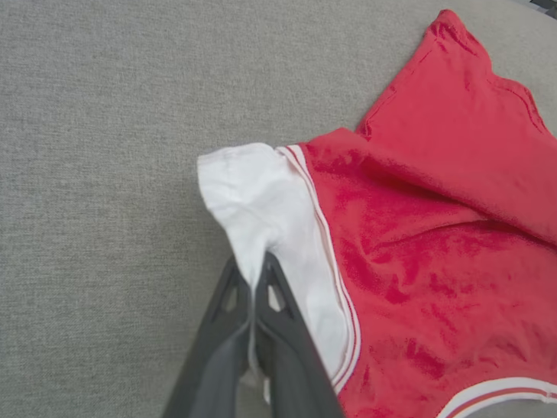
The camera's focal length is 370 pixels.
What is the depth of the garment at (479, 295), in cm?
26.7
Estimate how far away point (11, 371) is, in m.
0.165
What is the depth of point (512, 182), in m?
0.292
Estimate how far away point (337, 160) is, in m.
0.234
